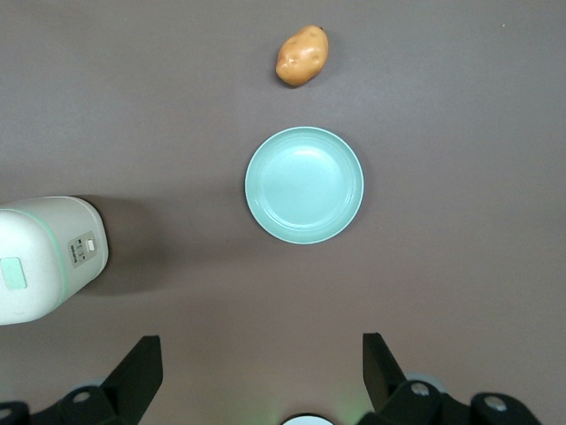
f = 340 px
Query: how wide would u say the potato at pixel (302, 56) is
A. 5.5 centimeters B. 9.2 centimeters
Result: B
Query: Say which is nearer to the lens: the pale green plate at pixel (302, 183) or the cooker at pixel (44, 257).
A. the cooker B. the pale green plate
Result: A
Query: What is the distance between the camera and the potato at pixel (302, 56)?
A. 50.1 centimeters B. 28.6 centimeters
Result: A
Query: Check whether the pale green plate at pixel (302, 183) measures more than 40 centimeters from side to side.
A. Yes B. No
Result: B
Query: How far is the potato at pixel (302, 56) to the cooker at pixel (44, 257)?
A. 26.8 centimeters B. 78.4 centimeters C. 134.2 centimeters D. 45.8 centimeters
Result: D
